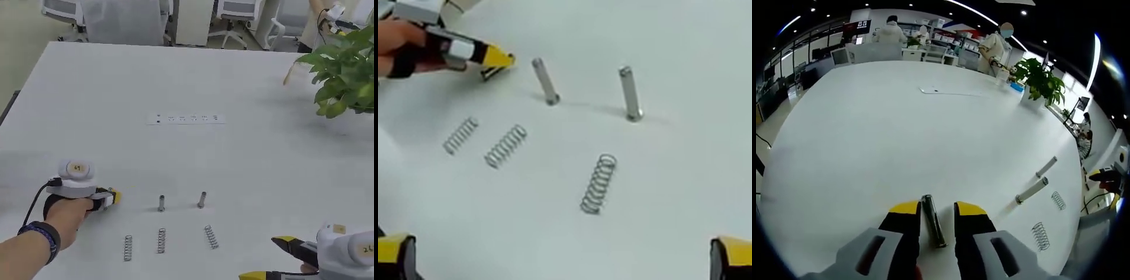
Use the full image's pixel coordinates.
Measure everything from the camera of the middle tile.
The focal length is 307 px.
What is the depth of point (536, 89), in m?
0.395
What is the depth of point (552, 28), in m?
0.517
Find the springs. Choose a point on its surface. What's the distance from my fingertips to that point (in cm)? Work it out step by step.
Where the fingertips would meet: pixel (566, 249), depth ~ 12.5 cm
Springs: pixel (506, 146), depth ~ 33.2 cm
Ahead = object depth - fingertip depth = 33.2 - 12.5 = 20.7 cm
Right of the fingertips ~ -6.0 cm
Down from the fingertips ~ -2.2 cm
Distance = sqrt(ahead**2 + right**2 + down**2) = sqrt(20.7**2 + (-6.0)**2 + (-2.2)**2) = 21.7 cm
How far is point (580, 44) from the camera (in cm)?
44.5
